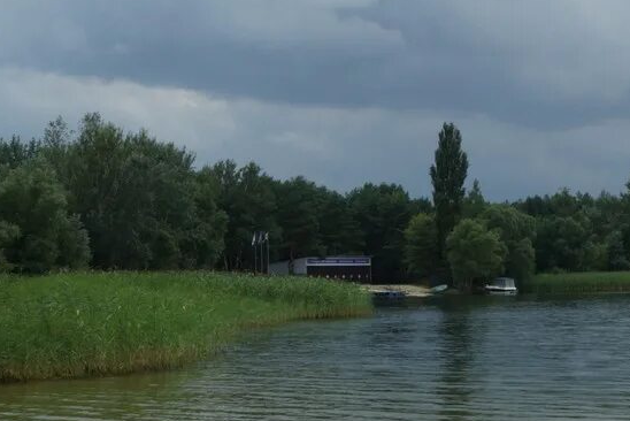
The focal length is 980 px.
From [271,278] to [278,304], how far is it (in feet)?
13.0

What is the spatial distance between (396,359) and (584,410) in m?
12.8

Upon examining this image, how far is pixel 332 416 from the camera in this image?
18333mm

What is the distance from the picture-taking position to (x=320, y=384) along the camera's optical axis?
23802 mm

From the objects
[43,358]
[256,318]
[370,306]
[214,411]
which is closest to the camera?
[214,411]

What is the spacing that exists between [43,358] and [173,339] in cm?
436

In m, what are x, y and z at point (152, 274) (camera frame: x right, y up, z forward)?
(-8.53, -3.44, 53.08)

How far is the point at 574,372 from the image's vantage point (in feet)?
81.2

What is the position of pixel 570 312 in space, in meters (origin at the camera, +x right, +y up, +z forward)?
(15.52, -6.18, 57.93)

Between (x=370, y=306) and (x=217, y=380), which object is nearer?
(x=217, y=380)

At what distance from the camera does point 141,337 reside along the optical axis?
27.4 metres

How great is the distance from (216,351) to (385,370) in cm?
909

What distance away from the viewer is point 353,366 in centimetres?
2832

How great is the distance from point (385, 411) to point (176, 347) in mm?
10950

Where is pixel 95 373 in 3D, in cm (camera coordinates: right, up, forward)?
(-572, -431, 2636)

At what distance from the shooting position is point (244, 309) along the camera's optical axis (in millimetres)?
49036

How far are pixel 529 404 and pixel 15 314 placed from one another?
14.2 meters

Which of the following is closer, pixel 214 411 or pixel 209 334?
pixel 214 411

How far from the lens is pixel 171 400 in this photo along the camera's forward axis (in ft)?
69.1

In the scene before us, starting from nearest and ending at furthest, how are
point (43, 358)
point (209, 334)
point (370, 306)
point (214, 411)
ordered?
point (214, 411) → point (43, 358) → point (209, 334) → point (370, 306)

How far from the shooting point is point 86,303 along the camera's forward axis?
1143 inches

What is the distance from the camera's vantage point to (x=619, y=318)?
50.1 metres

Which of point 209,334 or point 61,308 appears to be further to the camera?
point 209,334
